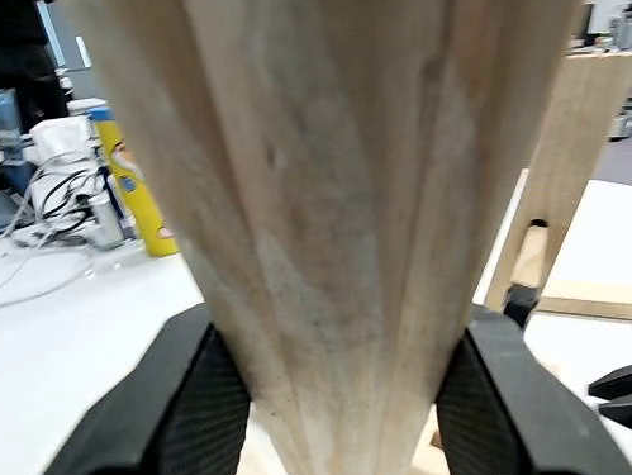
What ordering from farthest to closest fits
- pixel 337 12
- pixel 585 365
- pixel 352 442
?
pixel 585 365 → pixel 352 442 → pixel 337 12

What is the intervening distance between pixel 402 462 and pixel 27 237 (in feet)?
2.729

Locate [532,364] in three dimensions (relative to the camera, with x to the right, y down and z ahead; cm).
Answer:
(3.6, 2.1, 6.0)

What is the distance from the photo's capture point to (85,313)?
0.477m

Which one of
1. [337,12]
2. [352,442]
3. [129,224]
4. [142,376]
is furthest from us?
[129,224]

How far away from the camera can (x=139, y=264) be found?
1.918 feet

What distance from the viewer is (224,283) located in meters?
0.061

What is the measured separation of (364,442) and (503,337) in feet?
0.141

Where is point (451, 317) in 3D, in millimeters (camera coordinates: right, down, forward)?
(23, 13, 62)

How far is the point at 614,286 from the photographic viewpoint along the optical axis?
36.8 centimetres

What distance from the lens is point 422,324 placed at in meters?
0.063

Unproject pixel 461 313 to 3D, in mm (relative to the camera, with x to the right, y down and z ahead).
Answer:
(25, 13, 62)

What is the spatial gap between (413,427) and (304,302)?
0.052 meters

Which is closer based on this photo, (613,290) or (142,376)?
(142,376)

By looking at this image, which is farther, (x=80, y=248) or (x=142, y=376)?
(x=80, y=248)

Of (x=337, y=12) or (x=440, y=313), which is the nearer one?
(x=337, y=12)

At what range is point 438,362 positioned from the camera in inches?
2.78

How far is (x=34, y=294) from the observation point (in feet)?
1.764

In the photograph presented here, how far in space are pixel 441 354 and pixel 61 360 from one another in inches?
17.66

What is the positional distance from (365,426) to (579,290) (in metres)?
0.384

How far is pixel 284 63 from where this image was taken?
0.042 m

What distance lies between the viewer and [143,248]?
2.078 ft

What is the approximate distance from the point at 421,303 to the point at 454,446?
33mm
